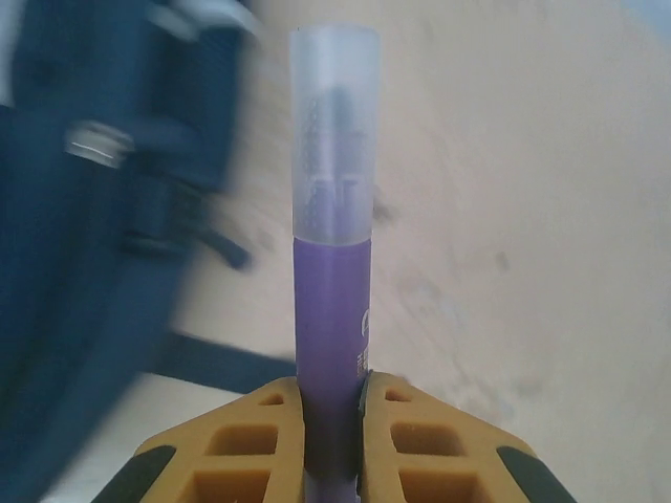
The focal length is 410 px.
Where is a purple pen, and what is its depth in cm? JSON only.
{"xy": [333, 58], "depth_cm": 6.6}
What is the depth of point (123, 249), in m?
0.194
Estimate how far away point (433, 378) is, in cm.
26.2
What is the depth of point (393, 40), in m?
0.286
